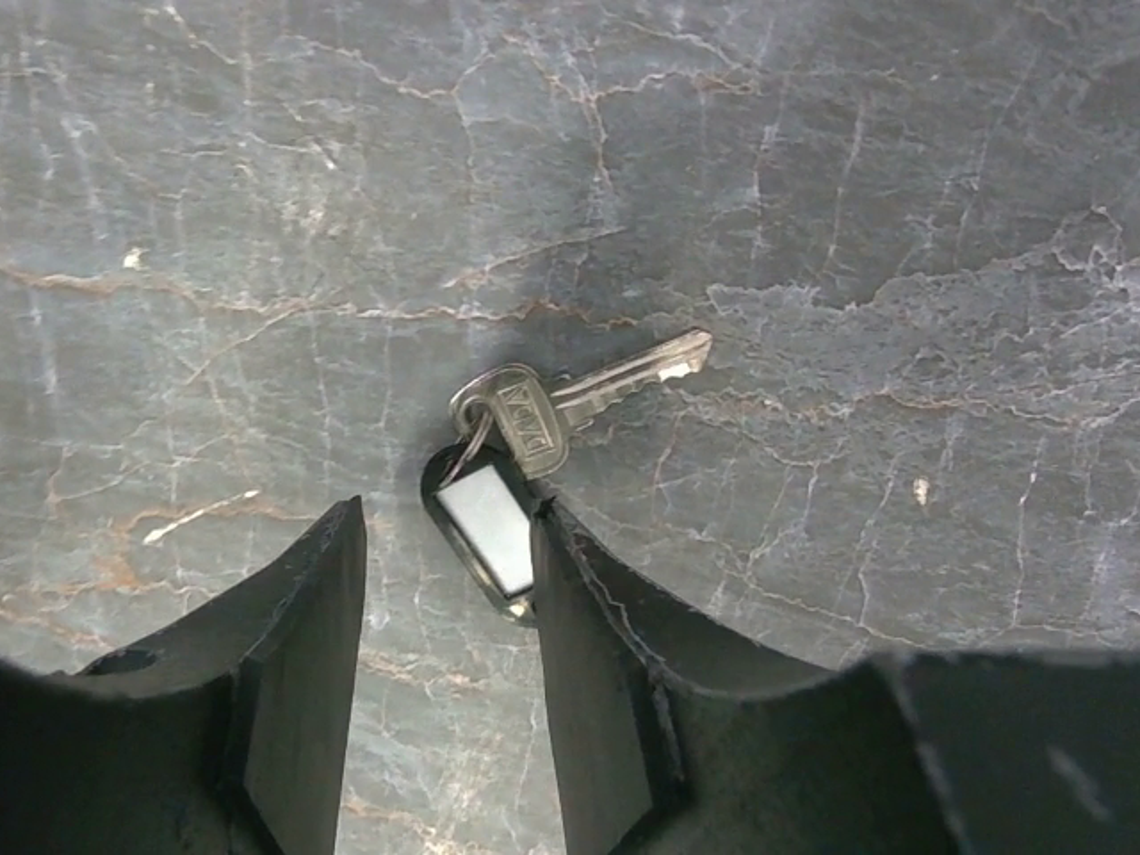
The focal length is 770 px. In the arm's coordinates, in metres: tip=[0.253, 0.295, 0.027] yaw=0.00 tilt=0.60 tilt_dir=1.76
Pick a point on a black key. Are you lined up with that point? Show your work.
Black key: pixel (483, 508)
Spot straight below the gripper: (457, 489)
Offset right in the picture: about 0.005 m
Offset up in the picture: about -0.004 m
Picture right, in the arm's axes = (cos(yaw), sin(yaw)) = (cos(0.00), sin(0.00)) = (1.000, 0.000)
Picture up, in the arm's axes = (-sin(yaw), cos(yaw)) = (0.000, 1.000)
Move = offset right * picture right + offset up * picture up = 0.005 * (1.000, 0.000) + (-0.004) * (0.000, 1.000) = (0.005, -0.004) m
New position = tip + move = (0.253, 0.295) + (0.005, -0.004) = (0.258, 0.291) m
Length of the move = sqrt(0.005^2 + (-0.004)^2) = 0.006 m
Lined up (within 0.02 m)? 0.006 < 0.02, so yes
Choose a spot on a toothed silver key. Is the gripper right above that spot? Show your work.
Toothed silver key: pixel (540, 414)
Spot straight below the gripper: (457, 489)
Offset right in the picture: about 0.017 m
Offset up in the picture: about 0.017 m
Picture right, in the arm's axes = (cos(yaw), sin(yaw)) = (cos(0.00), sin(0.00)) = (1.000, 0.000)
Picture up, in the arm's axes = (-sin(yaw), cos(yaw)) = (0.000, 1.000)
Move = offset right * picture right + offset up * picture up = 0.017 * (1.000, 0.000) + 0.017 * (0.000, 1.000) = (0.017, 0.017) m
New position = tip + move = (0.253, 0.295) + (0.017, 0.017) = (0.270, 0.312) m
Length of the move = sqrt(0.017^2 + 0.017^2) = 0.024 m
Lined up (within 0.02 m)? 0.024 >= 0.02, so no
